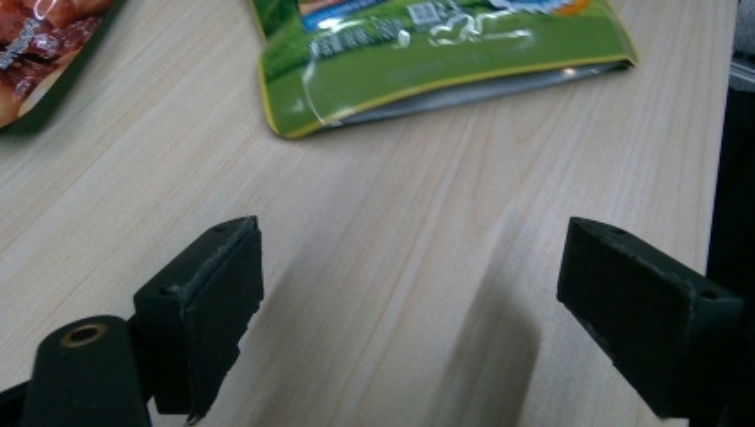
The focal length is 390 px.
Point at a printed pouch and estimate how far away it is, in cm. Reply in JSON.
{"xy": [367, 59], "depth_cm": 12.9}
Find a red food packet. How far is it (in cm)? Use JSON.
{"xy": [48, 27], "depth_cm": 13.7}
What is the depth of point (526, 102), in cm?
14.6
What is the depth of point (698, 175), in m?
0.14
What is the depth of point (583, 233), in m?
0.09
